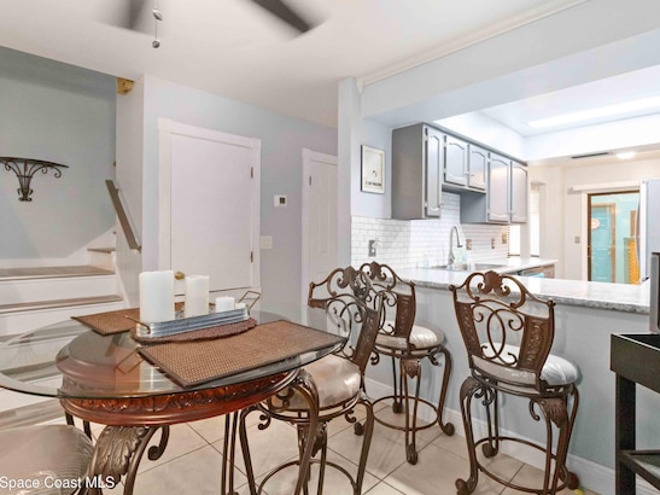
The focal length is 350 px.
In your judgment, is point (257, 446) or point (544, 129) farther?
point (544, 129)

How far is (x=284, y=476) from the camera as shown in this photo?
5.98 ft

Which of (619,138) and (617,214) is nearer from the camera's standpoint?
(619,138)

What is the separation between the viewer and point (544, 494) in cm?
141

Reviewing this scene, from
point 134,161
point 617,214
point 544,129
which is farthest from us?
point 617,214

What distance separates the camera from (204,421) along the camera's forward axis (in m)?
2.35

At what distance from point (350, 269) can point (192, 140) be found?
1.95 metres

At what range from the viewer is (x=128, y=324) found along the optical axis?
1486 mm

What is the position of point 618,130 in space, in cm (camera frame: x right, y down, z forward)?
(326, -131, 393)

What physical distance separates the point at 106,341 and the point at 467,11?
2.37 meters

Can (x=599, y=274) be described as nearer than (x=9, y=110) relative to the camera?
No

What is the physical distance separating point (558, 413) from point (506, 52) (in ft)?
6.47

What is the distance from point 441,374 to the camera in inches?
92.1

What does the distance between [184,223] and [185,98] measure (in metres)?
1.06

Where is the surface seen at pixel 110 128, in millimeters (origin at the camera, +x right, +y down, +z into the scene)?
(-2510, -1359, 4095)

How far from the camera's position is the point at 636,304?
1.51 meters

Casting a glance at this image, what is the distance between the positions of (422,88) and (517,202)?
106 inches

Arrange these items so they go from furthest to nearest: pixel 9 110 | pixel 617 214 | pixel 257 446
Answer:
pixel 617 214 → pixel 9 110 → pixel 257 446

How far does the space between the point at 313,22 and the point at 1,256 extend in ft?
12.1

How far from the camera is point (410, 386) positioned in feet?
8.17

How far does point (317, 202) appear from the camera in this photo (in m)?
4.08

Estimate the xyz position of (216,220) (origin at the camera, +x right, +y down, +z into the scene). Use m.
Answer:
(-1.02, -0.24, 3.21)

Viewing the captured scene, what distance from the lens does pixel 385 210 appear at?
311 cm
